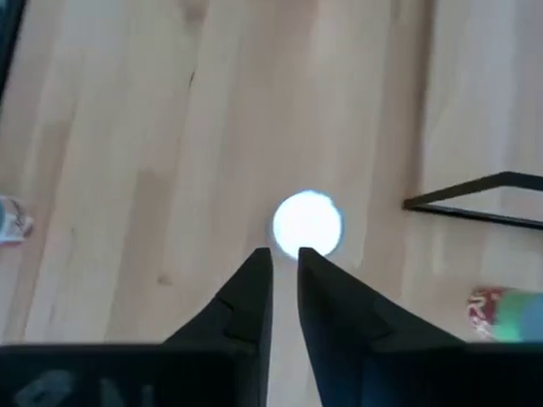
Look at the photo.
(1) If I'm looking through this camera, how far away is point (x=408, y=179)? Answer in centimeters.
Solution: The range from the camera to point (x=408, y=179) is 46 centimeters.
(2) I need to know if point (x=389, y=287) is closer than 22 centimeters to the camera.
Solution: No.
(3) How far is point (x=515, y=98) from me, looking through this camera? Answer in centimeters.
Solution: Seen from the camera, point (x=515, y=98) lies at a depth of 44 centimeters.
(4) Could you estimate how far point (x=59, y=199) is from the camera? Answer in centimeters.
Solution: Point (x=59, y=199) appears at a camera distance of 42 centimeters.
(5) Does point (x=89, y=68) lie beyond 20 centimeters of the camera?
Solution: Yes.
